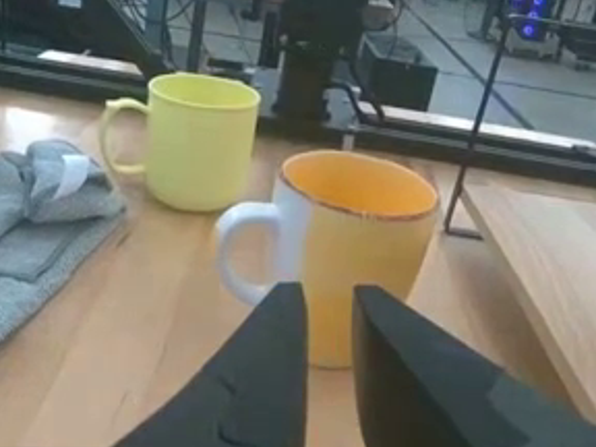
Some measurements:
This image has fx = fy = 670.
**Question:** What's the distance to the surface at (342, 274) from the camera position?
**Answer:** I'd say 34.7 cm.

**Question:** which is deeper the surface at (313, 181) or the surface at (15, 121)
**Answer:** I think the surface at (15, 121).

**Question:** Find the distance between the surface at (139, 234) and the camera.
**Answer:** It's 47.9 cm away.

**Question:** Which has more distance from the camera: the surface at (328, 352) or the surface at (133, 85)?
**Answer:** That would be the surface at (133, 85).

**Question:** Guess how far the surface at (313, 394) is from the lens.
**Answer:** Estimated at 35.9 cm.

